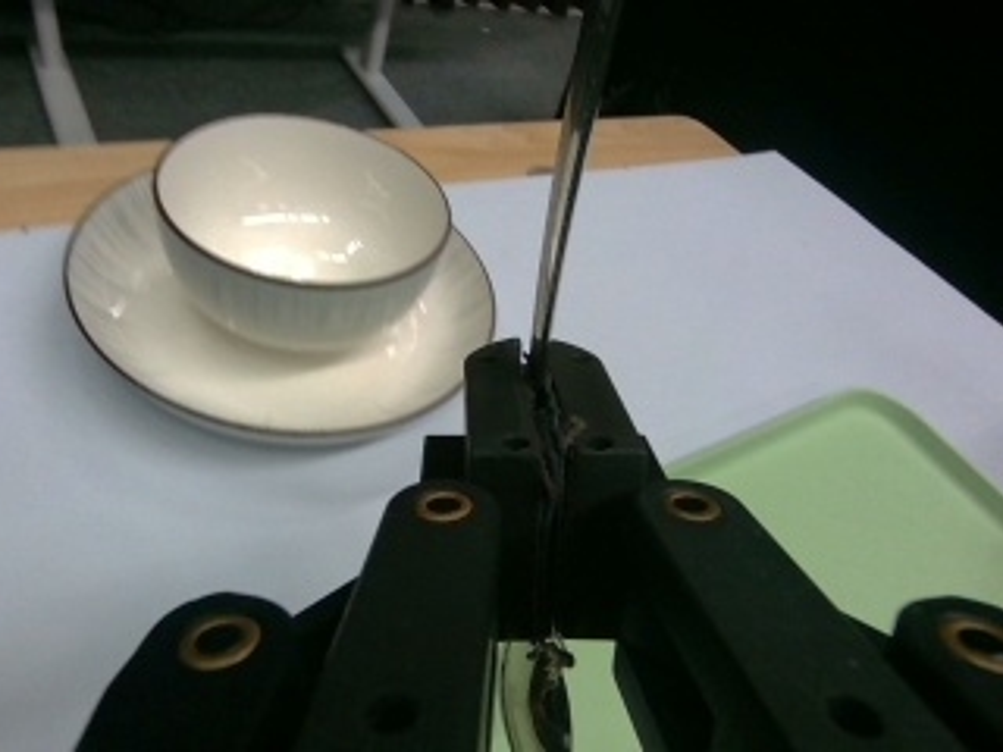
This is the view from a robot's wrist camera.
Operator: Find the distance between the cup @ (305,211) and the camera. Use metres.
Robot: 0.310 metres
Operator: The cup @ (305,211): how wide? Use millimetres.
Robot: 108 millimetres
